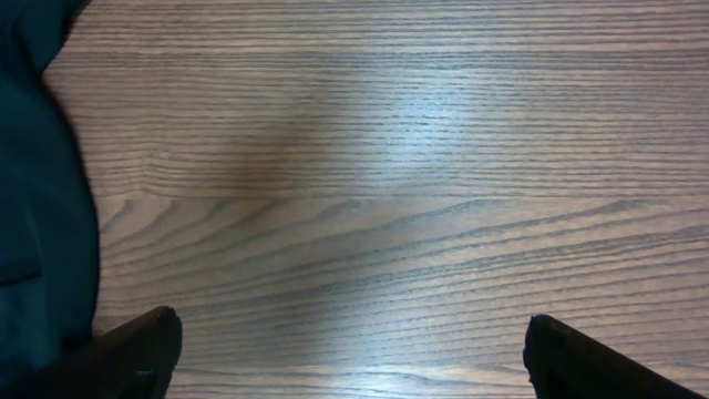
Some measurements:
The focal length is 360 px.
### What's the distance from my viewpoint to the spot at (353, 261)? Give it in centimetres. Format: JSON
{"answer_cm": 24.2}

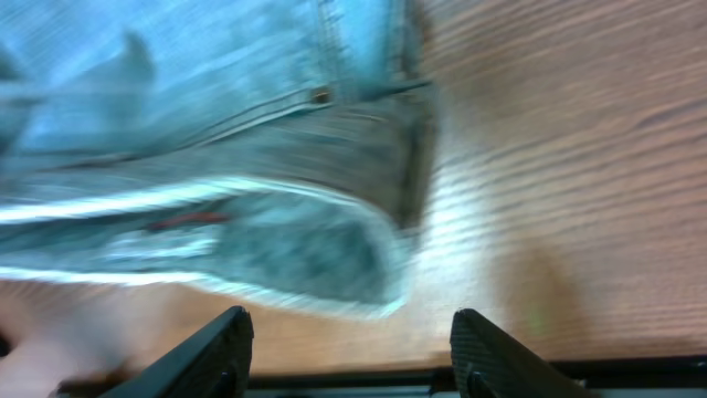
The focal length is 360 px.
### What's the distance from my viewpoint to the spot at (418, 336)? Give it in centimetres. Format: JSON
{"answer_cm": 31.8}

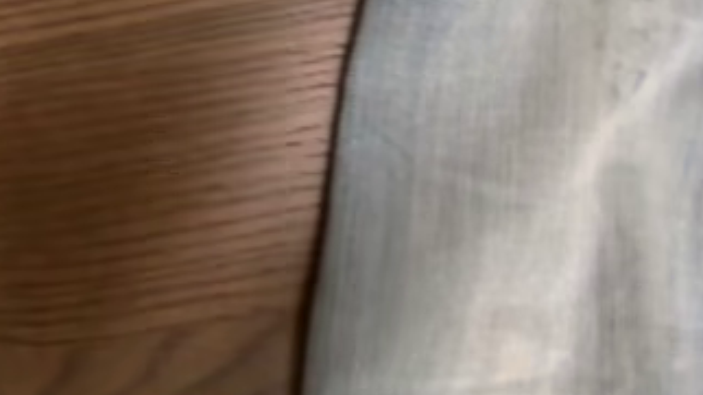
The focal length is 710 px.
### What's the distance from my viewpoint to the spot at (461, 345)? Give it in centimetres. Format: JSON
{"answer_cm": 22.1}

